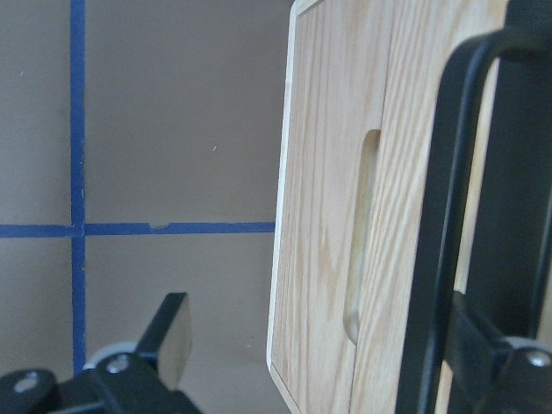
- distance from camera to pixel [467, 396]: 0.120 metres.
- line length pixel [80, 188] to the handle located at [433, 260]: 0.286 metres.
- camera proximity pixel [198, 340] vs the handle located at [433, 260]: The handle located at [433, 260].
- range pixel [131, 182] to pixel [27, 277]: 0.108 metres.
- range to pixel [80, 188]: 0.325 metres.
- depth offset pixel [267, 301] relative to pixel [131, 182]: 0.058 metres.
- est. distance pixel [267, 301] to pixel [467, 396]: 0.284 metres.
- range to pixel [27, 277]: 0.325 metres.
